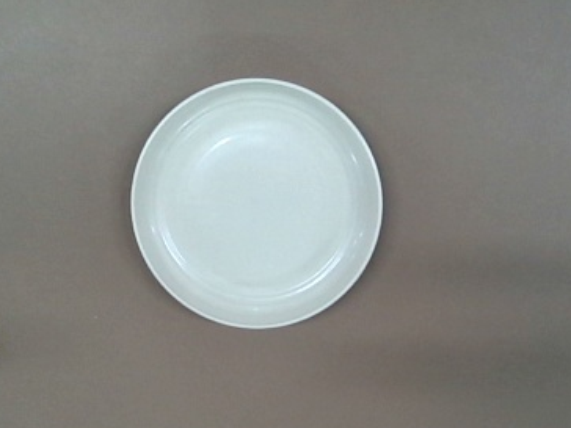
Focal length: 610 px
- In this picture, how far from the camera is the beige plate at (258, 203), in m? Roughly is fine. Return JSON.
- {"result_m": 0.50}
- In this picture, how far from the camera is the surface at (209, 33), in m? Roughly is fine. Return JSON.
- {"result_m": 0.49}
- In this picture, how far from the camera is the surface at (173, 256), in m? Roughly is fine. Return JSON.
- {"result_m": 0.50}
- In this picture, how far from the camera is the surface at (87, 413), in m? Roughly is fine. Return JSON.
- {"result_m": 0.54}
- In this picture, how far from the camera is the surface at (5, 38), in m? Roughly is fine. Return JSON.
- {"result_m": 0.49}
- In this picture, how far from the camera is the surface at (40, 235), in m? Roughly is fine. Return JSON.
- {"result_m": 0.51}
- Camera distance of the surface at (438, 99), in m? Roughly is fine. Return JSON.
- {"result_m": 0.49}
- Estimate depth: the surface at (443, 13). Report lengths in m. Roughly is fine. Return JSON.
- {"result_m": 0.48}
